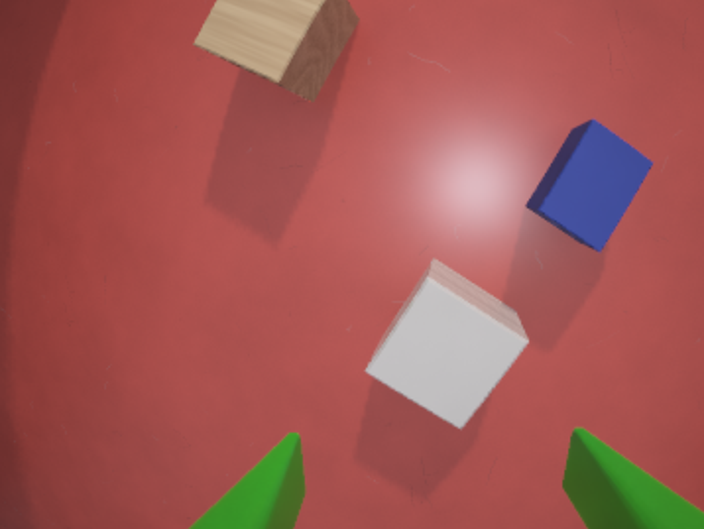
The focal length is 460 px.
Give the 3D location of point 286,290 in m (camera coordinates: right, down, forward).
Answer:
(-0.027, 0.011, 0.188)

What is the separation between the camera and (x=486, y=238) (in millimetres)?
166

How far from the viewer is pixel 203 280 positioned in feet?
0.645

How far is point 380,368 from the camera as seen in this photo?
0.144m

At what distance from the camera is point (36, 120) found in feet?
0.684

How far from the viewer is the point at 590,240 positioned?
130 mm

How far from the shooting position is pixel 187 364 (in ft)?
0.679

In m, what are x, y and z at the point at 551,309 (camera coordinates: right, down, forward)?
(0.077, 0.018, 0.165)

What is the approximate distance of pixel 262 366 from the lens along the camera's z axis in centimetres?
19.7

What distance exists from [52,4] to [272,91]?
16.6 centimetres

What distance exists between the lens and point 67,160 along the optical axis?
0.676 ft

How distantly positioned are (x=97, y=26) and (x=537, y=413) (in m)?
0.283
